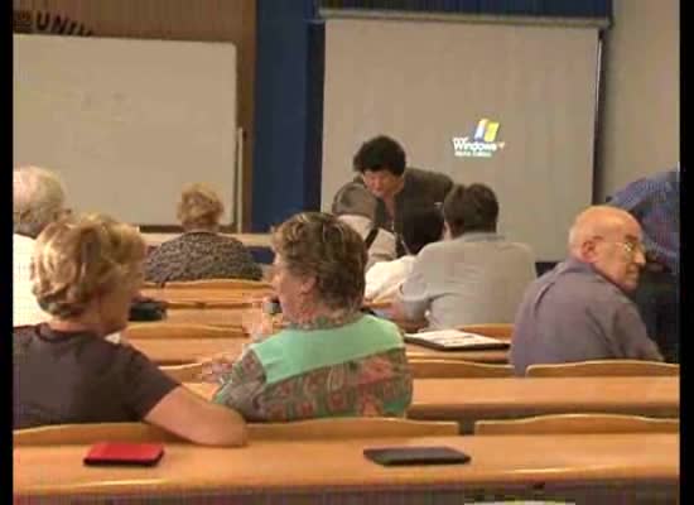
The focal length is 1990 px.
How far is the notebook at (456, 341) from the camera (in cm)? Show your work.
Edge pixels: (404, 340), (509, 340)
True span parallel to the image plane ≈ 36.1 cm
Span in pixels = 509 - 404 = 105 px
Distance from the camera = focal length × true span / span in pixels = 1990 × 36.1 / 105 = 684.2 cm
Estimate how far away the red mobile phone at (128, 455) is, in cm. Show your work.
Edge pixels: (85, 454), (163, 455)
True span parallel to the image plane ≈ 13.7 cm
Span in pixels = √((163 - 85)² + (455 - 454)²) = 78 px
Distance from the camera = focal length × true span / span in pixels = 1990 × 13.7 / 78 = 349.5 cm
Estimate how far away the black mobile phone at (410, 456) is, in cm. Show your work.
Edge pixels: (365, 457), (468, 454)
True span parallel to the image plane ≈ 18.6 cm
Span in pixels = √((468 - 365)² + (457 - 454)²) = 103 px
Distance from the camera = focal length × true span / span in pixels = 1990 × 18.6 / 103 = 359.4 cm
